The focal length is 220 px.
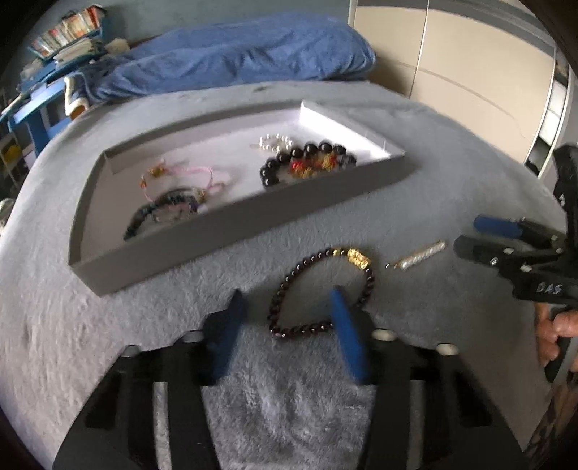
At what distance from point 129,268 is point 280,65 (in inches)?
36.96

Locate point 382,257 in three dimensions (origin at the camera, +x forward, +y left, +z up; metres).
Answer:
(0.146, -0.065, -0.013)

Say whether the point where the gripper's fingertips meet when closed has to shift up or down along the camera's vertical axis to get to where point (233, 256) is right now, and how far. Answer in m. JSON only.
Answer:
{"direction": "up", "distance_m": 0.024}

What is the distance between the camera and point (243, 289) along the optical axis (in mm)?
125

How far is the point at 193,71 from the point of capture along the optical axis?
612 millimetres

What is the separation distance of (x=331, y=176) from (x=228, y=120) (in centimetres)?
18.7

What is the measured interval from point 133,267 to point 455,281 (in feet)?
0.72

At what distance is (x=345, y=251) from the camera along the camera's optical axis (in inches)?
5.67

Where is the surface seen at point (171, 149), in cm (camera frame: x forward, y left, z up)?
(23.5, 14.7, 11.2)

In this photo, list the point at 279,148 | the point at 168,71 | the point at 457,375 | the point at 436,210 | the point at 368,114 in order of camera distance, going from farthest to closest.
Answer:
the point at 168,71 > the point at 368,114 > the point at 279,148 > the point at 436,210 > the point at 457,375

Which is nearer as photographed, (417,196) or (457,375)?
(457,375)

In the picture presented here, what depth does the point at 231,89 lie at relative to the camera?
1.637ft

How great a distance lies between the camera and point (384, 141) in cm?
20.8

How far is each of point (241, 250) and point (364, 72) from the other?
3.476 ft

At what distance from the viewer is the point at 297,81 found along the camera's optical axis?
2.152ft

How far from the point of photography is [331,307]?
11.9cm

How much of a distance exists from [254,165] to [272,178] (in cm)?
4.5

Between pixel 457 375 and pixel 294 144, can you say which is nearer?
pixel 457 375

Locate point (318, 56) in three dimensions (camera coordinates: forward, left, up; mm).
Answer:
(691, -120, 761)

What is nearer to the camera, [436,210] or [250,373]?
[250,373]

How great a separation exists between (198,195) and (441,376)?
19.5cm

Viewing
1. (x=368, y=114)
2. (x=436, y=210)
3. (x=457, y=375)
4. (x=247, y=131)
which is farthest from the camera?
(x=368, y=114)

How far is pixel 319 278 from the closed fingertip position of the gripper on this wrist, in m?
0.02

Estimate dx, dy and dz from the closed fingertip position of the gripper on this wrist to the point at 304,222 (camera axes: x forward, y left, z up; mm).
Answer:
(34, -11, 47)

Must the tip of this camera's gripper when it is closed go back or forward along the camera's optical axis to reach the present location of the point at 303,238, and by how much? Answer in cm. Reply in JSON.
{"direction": "forward", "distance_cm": 2.4}

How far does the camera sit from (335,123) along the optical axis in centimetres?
25.9

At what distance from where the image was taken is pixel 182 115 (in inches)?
13.83
